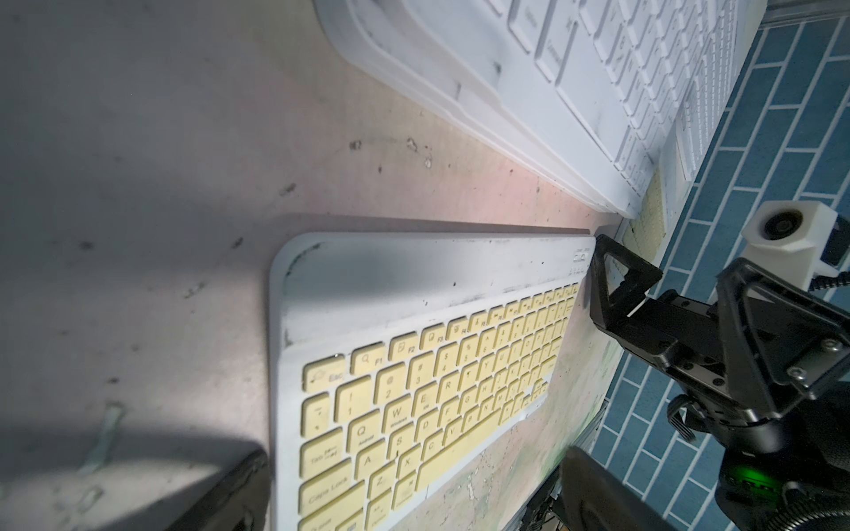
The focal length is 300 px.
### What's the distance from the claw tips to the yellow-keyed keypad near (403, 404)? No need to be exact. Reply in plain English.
Distance from the fingertips to the yellow-keyed keypad near (403, 404): 3 centimetres.

